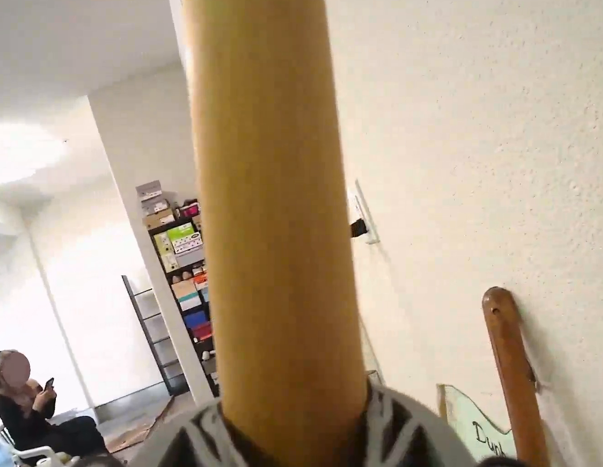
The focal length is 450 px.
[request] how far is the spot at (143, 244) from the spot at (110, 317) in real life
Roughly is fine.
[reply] 240 centimetres
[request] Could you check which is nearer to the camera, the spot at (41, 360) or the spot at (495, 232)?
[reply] The spot at (495, 232)
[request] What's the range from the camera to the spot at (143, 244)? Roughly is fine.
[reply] 365 centimetres
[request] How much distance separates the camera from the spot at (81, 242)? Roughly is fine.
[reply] 557 centimetres
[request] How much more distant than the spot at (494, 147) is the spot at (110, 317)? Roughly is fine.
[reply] 511 centimetres
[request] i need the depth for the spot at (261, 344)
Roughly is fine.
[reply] 9 centimetres
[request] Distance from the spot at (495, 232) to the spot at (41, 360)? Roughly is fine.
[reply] 606 centimetres
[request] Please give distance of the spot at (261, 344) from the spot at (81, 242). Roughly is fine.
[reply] 617 centimetres
